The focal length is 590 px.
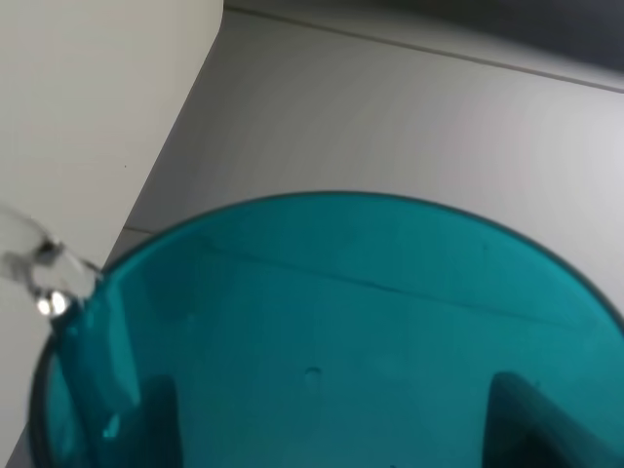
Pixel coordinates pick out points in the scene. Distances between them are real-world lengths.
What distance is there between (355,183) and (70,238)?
12.87 inches

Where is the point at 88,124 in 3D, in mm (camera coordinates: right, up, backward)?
(-156, 76, -413)

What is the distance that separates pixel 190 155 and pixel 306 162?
0.433ft

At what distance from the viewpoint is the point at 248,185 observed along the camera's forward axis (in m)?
0.66

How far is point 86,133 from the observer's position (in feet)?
1.35

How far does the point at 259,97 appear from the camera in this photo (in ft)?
2.29

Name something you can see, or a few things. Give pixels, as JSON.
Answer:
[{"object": "teal cup", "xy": [331, 341]}]

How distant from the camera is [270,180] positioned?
660 mm

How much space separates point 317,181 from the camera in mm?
659

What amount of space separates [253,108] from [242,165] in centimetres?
7.4

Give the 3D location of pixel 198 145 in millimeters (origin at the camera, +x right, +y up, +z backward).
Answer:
(-132, 102, -679)

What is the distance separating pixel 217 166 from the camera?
668mm

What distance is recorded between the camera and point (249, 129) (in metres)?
0.69

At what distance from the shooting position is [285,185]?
25.88 inches
